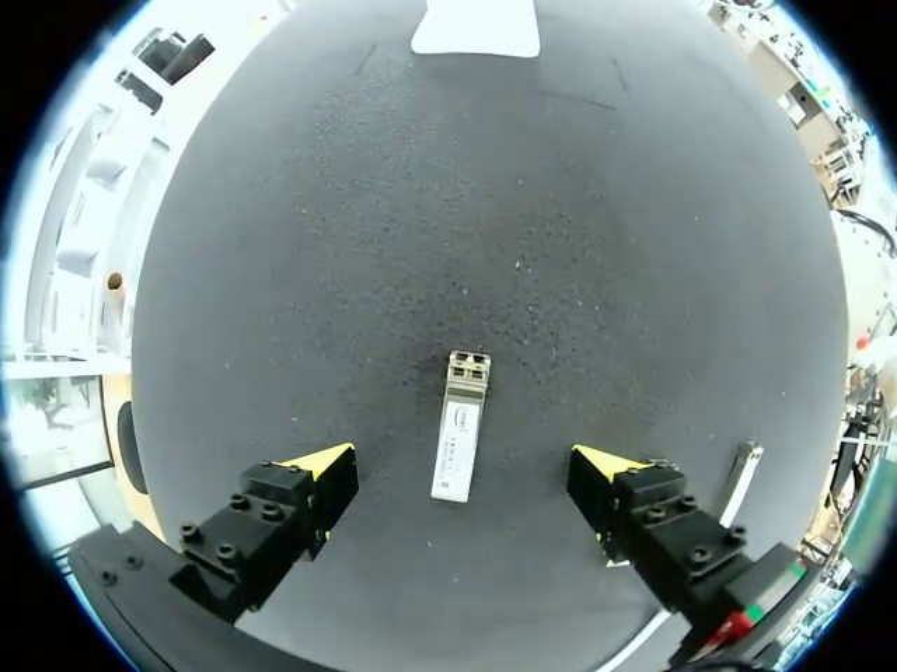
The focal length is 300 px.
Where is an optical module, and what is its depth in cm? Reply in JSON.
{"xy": [459, 445], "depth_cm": 10.3}
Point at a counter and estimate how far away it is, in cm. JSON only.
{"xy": [491, 210], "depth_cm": 11.1}
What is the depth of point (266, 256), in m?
0.115
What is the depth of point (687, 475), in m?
0.102
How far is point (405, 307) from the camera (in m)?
0.111
